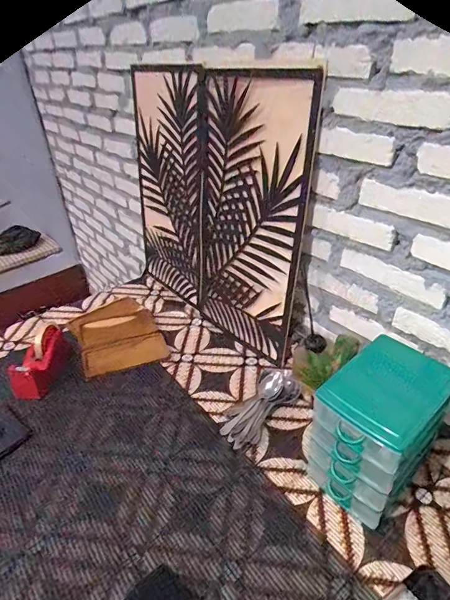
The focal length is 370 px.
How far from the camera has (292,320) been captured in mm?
827

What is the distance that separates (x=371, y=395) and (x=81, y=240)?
82.61 inches

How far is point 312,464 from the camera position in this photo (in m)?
0.663

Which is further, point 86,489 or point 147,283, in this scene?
point 147,283

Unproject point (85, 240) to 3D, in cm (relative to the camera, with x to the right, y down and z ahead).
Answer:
(-84.1, -36.2, 225.6)

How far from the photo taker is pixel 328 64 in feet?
1.916

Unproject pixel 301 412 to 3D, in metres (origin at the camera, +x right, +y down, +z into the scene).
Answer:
(0.161, 0.235, 0.783)

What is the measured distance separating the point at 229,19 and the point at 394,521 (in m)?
0.910

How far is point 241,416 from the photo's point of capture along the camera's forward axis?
0.761 m

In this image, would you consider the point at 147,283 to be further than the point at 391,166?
Yes

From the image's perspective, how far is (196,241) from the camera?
3.318 ft

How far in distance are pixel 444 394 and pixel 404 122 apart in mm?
396

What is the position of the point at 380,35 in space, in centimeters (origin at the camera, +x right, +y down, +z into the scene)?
(21.2, -36.2, 51.2)

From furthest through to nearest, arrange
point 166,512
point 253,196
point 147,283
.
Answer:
point 147,283 > point 253,196 > point 166,512

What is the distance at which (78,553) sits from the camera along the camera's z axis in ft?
1.875

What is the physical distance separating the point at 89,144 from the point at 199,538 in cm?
161.7

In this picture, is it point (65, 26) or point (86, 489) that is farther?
point (65, 26)

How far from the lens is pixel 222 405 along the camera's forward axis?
0.802m

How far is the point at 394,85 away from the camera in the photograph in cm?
52.1

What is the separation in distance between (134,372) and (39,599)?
45.0cm

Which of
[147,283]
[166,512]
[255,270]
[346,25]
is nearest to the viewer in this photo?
[346,25]

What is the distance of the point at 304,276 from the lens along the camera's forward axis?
781 millimetres

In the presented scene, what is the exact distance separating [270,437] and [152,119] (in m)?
0.850
